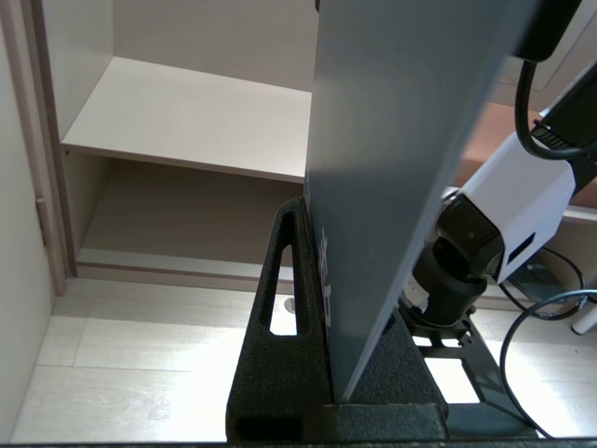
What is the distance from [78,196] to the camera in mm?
897

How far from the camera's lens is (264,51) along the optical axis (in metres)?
1.10

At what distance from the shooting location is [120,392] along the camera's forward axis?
2.701 feet

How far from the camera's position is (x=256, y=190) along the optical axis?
1355 millimetres

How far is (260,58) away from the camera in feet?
3.64

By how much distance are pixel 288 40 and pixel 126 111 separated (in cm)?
47.7

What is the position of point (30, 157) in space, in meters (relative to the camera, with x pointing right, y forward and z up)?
(-0.470, 0.677, 0.116)

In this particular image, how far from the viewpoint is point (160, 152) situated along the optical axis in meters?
0.81

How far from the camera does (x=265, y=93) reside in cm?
112.1

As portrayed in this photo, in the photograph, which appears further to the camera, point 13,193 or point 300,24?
point 300,24

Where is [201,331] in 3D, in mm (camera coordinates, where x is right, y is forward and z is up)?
(-242, 985, -268)

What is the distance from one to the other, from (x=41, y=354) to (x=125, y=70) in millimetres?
703

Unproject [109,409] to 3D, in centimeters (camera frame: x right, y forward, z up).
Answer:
(-38.9, 79.3, -38.2)

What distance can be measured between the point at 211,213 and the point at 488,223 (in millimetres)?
921

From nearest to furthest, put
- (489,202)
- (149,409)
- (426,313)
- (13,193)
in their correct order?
(489,202) → (426,313) → (13,193) → (149,409)

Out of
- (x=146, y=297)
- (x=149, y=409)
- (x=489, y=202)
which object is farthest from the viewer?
(x=146, y=297)

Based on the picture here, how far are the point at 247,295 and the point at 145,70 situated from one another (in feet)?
2.14

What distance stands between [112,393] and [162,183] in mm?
635

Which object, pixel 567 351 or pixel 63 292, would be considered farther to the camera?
pixel 567 351

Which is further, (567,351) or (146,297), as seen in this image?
(567,351)

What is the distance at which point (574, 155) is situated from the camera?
1.205 feet

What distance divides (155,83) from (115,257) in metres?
0.45

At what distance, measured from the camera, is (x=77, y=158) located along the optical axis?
85.0 centimetres
